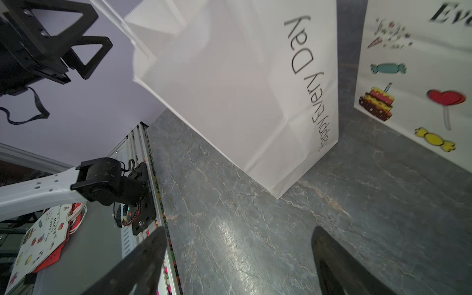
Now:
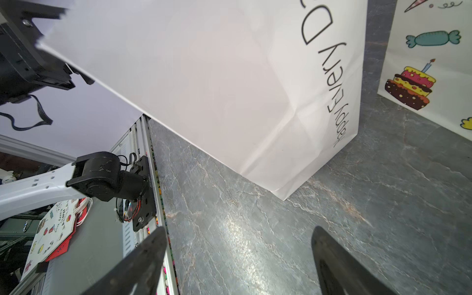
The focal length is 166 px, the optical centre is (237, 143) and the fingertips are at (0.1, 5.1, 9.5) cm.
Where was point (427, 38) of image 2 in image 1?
[384, 68]
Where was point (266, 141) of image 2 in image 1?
[265, 145]
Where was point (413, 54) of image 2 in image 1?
[377, 78]
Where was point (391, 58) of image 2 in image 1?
[362, 80]
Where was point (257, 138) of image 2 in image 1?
[259, 142]
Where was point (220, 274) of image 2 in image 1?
[220, 269]
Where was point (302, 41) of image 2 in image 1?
[292, 72]
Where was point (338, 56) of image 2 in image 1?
[318, 81]
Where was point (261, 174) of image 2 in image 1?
[260, 172]
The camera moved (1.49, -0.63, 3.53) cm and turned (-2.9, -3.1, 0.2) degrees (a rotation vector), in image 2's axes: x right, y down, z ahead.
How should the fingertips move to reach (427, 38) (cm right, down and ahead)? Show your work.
Same point in image 1: (384, 68)
Lens distortion: small
Corrected for the turn = (384, 68) rotated by (2.9, 3.1, -0.2) degrees = (405, 53)
Parallax in x = 405 - 427 = -22 px
Pixels from centre = 405 - 237 = 168 px
Depth = (focal length · move right - pixels from centre · move ahead) / parallax = (166 · 1.49 - 168 · 3.53) / (-22) = (247.34 - 593.04) / (-22) = -345.7 / (-22) = 15.7 cm
Right of the camera ≈ 18.1 cm
Down from the camera ≈ -9.3 cm
From the fingertips = (right, down, depth) - fingertips = (18.1, -9.3, 15.7) - (0.1, 5.1, 9.5) = (18.0, -14.4, 6.2) cm
If I closed now, would that point be between the fingertips? no
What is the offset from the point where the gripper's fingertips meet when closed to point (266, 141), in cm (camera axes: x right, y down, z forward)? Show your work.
Same point in image 1: (265, 145)
Lens distortion: small
Corrected for the turn = (265, 145) rotated by (2.9, 3.1, -0.2) degrees = (274, 136)
Parallax in x = 274 - 266 = 8 px, too small to triangulate
Depth ≈ 13.9 cm
Right of the camera = (x - centre x) · depth / focal length = (266 - 237) · 13.9 / 166 = 2.4 cm
Down from the camera = (y - centre y) · depth / focal length = (141 - 143) · 13.9 / 166 = -0.2 cm
From the fingertips = (right, down, depth) - fingertips = (2.4, -0.2, 13.9) - (0.1, 5.1, 9.5) = (2.3, -5.3, 4.4) cm
If I closed now, would that point be between the fingertips? no
